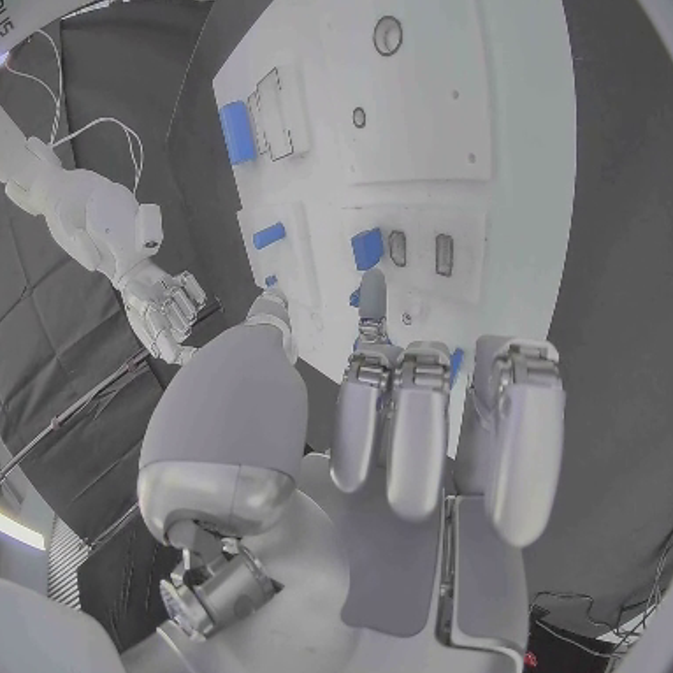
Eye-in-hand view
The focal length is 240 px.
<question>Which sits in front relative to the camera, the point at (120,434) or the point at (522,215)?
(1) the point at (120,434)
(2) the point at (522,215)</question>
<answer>(2)</answer>
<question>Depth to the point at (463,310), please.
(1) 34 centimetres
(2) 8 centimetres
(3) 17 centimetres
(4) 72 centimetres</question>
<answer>(3)</answer>
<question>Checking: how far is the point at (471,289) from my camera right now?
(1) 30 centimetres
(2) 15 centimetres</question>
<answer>(2)</answer>
